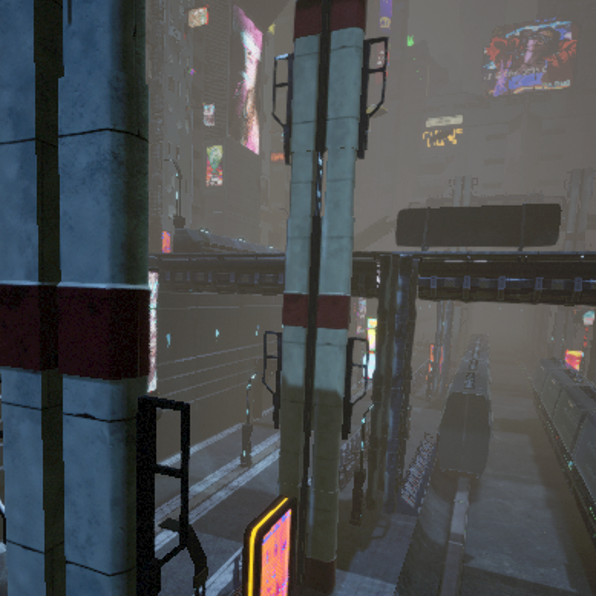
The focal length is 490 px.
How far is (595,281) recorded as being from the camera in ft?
65.7

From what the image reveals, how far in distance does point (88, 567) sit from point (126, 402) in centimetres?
228

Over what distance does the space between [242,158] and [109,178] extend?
186 feet

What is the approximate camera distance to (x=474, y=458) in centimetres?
2846

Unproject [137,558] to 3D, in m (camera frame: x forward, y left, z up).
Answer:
(5.91, 2.10, -3.41)

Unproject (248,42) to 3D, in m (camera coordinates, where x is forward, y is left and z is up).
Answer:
(65.55, 6.52, 31.67)

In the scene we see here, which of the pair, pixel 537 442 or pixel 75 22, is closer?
pixel 75 22

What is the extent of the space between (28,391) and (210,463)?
23.5 metres

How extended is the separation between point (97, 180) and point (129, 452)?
3306mm

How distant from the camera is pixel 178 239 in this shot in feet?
106

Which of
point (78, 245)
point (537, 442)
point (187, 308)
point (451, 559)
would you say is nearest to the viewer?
point (78, 245)

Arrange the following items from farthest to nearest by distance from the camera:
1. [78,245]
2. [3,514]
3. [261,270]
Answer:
[261,270] → [3,514] → [78,245]

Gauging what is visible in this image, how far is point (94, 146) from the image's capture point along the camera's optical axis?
5735 millimetres

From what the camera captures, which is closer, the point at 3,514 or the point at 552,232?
the point at 3,514

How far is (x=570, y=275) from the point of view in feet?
67.0

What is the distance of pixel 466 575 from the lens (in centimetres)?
1966

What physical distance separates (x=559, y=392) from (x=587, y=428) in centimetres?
1194

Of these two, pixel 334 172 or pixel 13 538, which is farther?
pixel 334 172

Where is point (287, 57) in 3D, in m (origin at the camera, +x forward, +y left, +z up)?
(16.89, 0.44, 7.64)

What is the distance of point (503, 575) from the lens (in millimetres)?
19870

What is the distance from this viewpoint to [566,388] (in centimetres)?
3367

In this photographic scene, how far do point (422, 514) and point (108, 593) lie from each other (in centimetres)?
2069

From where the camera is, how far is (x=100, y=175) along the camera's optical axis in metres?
5.71
